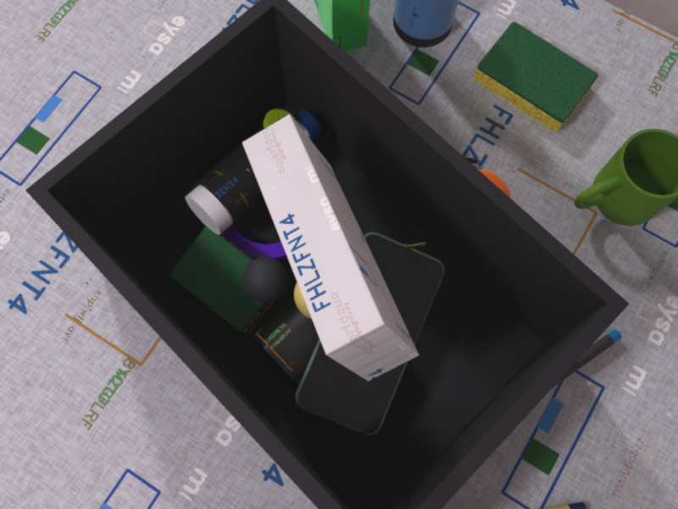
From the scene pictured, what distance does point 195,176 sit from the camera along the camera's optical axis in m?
0.72

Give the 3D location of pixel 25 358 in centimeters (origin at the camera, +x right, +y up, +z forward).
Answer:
(-29.7, -9.9, 67.8)

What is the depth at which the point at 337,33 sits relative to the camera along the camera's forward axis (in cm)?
74.1

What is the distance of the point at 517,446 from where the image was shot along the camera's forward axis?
0.66m

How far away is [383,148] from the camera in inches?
25.07

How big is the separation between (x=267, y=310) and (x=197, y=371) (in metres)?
0.17

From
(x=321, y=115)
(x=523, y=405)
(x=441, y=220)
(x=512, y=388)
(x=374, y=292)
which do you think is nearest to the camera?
(x=374, y=292)

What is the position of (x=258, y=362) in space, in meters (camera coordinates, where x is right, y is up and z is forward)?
(-0.076, -0.102, 0.675)

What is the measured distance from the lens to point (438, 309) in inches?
27.18

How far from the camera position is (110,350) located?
68.0 centimetres

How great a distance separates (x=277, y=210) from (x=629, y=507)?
42.2 centimetres

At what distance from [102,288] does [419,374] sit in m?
0.32

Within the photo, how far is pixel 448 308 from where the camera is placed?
0.69 meters

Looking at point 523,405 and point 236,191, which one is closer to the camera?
point 523,405

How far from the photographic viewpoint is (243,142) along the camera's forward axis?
0.53 metres

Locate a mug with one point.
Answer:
[645,170]

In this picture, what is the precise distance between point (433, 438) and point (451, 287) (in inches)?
5.69

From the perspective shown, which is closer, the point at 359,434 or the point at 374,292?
the point at 374,292
